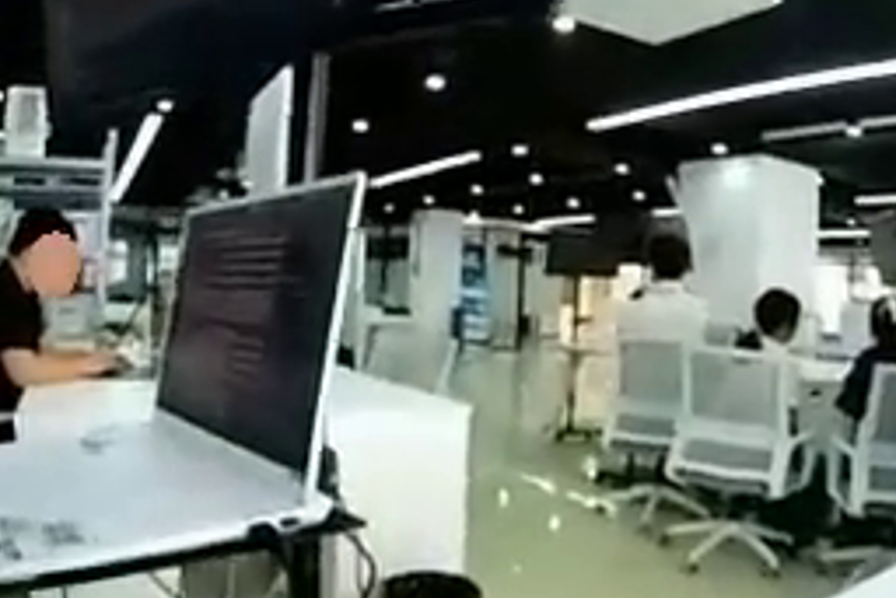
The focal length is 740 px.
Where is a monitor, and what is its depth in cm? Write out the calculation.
Pixel: (246, 358)
Endpoints: (234, 443), (275, 195)
Size in the image = √((275 − 234)² + (443 − 195)²) = 251 px
Actual size ≈ 21.8 cm
Distance = focal length × actual size ÷ size in the image = 740 × 21.8 ÷ 251 = 64.3 cm
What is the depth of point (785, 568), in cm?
291.3
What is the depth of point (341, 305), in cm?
51.8
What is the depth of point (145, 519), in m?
0.473
